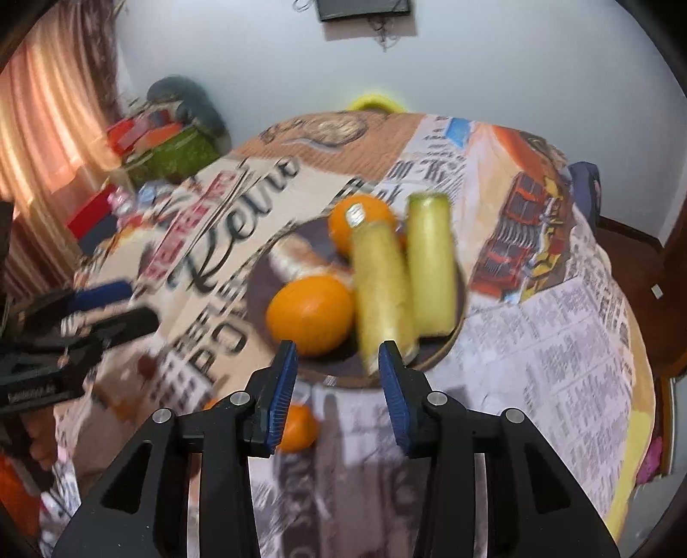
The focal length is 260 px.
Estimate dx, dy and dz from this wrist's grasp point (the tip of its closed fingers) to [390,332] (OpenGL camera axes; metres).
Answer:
(0.032, 0.008, -0.024)

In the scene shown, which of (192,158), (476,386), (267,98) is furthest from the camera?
(192,158)

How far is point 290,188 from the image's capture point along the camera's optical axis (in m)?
0.375

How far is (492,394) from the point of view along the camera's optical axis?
157 millimetres

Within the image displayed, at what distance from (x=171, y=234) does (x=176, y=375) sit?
21.9 centimetres

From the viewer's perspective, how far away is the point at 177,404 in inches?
7.17

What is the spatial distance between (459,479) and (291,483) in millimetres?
136

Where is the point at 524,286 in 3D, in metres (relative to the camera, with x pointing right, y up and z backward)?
(0.178, -0.002, -0.205)

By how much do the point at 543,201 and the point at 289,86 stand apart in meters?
1.286

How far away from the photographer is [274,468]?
0.469 feet

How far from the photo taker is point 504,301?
0.201 meters

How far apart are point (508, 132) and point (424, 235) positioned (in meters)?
0.418

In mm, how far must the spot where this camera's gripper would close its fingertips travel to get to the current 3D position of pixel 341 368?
55

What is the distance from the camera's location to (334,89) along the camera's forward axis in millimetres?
1023

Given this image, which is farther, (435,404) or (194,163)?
(194,163)

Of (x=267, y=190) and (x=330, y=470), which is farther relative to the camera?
(x=267, y=190)

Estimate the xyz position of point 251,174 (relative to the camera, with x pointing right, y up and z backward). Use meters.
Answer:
(-0.145, 0.193, -0.419)

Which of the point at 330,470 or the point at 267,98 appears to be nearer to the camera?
the point at 330,470

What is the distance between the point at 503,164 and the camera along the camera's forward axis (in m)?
0.314

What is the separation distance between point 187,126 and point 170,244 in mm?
1347

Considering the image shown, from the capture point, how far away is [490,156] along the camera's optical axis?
0.331 meters

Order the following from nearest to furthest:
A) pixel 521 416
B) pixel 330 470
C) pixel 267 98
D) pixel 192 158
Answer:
pixel 521 416 < pixel 330 470 < pixel 267 98 < pixel 192 158

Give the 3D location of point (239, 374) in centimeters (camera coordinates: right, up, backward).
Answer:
(-7.8, -7.3, -19.9)

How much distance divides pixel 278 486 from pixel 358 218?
0.217 m

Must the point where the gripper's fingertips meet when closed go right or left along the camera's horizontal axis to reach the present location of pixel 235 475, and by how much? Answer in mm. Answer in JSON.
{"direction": "left", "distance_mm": 25}

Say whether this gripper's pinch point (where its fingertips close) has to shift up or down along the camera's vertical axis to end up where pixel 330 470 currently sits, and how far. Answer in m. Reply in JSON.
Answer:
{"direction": "down", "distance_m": 0.083}

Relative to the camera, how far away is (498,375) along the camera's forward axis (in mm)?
165
